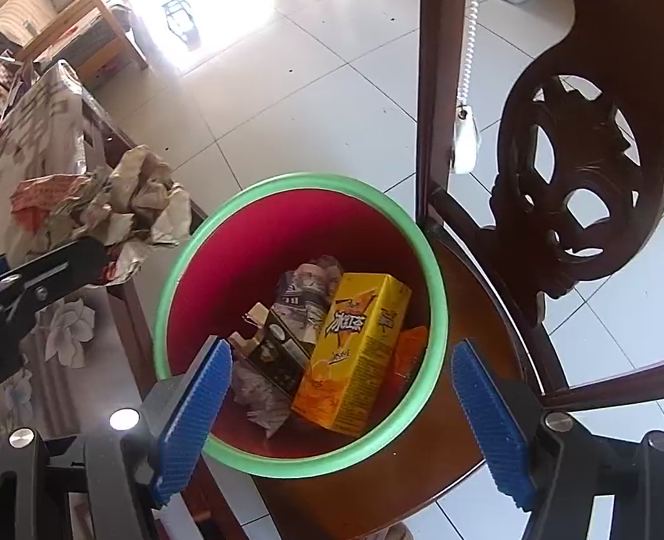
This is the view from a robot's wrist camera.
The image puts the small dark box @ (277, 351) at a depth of 35.0 centimetres.
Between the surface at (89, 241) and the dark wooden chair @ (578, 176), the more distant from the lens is the dark wooden chair @ (578, 176).
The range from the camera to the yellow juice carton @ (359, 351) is 29.3 centimetres.
